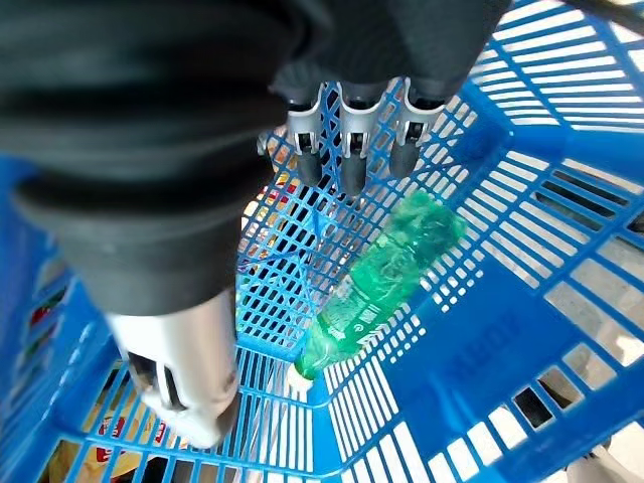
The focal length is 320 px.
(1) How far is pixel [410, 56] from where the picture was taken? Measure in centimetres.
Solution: Relative to the camera, pixel [410, 56] sits at a depth of 7.3 centimetres.
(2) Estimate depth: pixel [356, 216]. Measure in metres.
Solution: Pixel [356, 216] appears at a camera distance of 0.306 metres.
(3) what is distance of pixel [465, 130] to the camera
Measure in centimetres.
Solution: The range from the camera to pixel [465, 130] is 28.3 centimetres.
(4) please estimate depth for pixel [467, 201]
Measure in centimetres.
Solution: The distance from the camera to pixel [467, 201] is 30.8 centimetres.
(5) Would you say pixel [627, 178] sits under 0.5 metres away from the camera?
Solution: Yes.
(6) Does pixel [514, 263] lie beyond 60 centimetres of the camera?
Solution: No.
